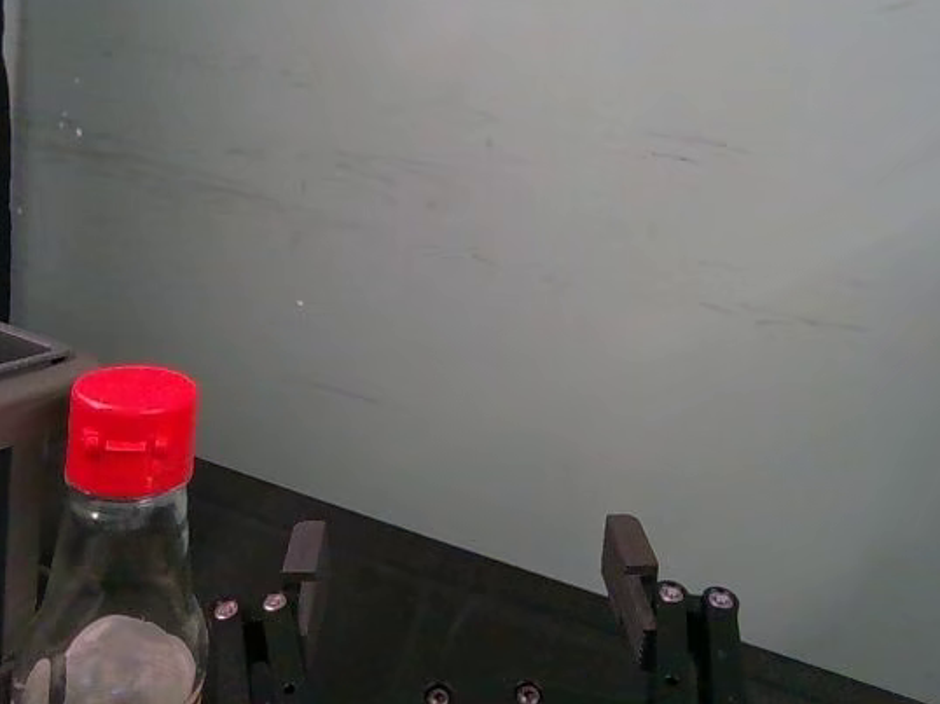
Input: width of the red cap? (in centimeters) Round it. Digits only.
Output: 3
Input: What's the range from the camera to the bottle? (in centimeters) Round it. Digits only.
Output: 16
Input: Distance from the red cap located at (130, 451) to the bottle located at (117, 628)? (in centimeters) Round it. Digits only.
Output: 5
